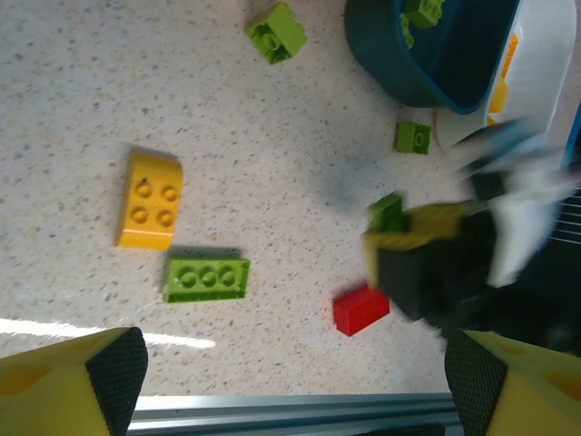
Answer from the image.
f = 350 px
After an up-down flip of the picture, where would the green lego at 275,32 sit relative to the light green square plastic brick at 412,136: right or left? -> Left.
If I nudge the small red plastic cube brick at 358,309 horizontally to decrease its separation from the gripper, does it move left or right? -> Left.
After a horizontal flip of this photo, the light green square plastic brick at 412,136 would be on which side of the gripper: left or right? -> Left.
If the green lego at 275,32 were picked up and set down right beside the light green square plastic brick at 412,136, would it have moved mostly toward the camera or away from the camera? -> Away from the camera.
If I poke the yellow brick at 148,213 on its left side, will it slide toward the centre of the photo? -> Yes.
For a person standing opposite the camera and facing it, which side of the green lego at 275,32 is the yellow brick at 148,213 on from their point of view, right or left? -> Right.
